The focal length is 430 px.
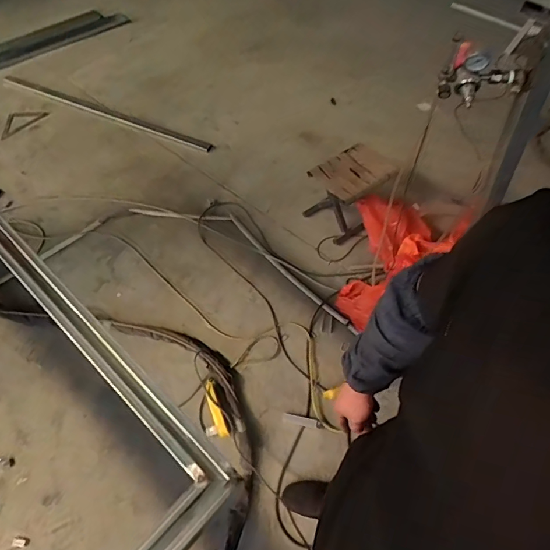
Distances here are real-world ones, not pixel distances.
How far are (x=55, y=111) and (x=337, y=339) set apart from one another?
1.900 m

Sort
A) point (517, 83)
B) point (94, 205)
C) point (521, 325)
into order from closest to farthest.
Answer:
point (521, 325) < point (517, 83) < point (94, 205)

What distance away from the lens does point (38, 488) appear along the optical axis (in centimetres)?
138.4

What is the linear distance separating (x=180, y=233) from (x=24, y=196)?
81.0cm

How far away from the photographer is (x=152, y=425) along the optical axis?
2.513 ft

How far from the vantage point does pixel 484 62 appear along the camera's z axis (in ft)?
2.955

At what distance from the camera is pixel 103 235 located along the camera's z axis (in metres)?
1.861

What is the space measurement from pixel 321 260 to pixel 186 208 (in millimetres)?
683

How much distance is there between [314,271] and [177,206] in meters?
0.728

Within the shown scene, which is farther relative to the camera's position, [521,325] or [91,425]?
[91,425]

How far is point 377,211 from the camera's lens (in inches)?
68.65

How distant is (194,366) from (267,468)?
1.417 feet

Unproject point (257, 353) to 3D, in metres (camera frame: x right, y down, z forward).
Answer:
(-0.065, 0.296, 1.616)

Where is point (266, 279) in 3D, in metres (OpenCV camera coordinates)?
(-0.035, 0.018, 1.778)

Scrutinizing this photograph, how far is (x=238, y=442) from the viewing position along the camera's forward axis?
4.663 ft

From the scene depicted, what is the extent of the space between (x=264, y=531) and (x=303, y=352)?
0.596 metres

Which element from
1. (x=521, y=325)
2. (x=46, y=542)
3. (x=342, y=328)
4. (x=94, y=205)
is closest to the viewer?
(x=521, y=325)

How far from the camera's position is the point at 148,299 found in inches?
68.15

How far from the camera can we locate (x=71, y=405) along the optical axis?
149.9cm

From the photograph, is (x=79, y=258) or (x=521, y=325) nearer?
(x=521, y=325)

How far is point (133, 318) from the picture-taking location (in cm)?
168.7

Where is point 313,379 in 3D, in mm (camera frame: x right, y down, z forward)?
(138, 379, 1548)

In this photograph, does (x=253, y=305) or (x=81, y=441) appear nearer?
(x=81, y=441)
